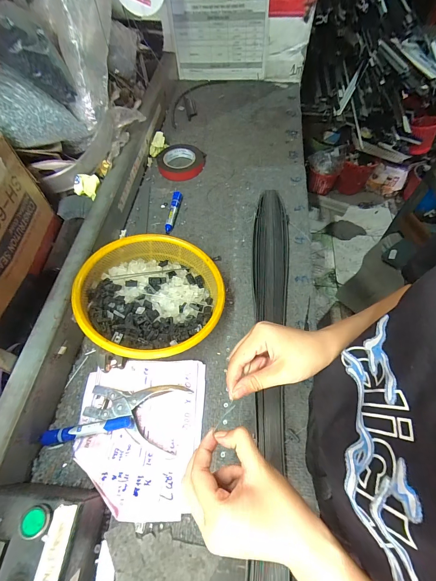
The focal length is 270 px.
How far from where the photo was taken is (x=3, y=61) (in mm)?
461

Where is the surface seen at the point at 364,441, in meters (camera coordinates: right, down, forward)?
(0.129, 0.133, 0.242)

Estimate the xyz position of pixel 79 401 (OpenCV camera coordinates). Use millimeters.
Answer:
(-223, 179, 441)

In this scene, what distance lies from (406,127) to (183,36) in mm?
1621

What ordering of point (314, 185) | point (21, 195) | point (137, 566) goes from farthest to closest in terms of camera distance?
point (314, 185), point (21, 195), point (137, 566)

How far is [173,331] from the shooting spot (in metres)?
0.43

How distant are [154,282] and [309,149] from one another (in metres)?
2.09

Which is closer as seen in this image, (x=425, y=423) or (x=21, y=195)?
(x=425, y=423)

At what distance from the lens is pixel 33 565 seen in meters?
0.29

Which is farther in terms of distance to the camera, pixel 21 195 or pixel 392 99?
pixel 392 99

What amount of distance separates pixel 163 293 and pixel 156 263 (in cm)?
7.5

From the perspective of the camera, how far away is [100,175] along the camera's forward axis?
63.2cm

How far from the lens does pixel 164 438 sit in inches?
16.11

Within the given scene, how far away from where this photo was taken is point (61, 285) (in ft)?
1.53

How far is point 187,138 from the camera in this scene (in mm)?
848

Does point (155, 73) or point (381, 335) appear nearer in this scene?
point (381, 335)

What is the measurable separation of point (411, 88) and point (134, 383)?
99.98 inches

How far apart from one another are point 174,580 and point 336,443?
271 millimetres

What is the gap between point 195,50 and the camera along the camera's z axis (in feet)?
3.30

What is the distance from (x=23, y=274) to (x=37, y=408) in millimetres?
227

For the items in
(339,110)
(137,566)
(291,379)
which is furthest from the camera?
(339,110)

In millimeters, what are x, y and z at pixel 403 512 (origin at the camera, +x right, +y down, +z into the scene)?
(116, 140, 173)

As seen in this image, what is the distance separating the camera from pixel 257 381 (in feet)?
0.94
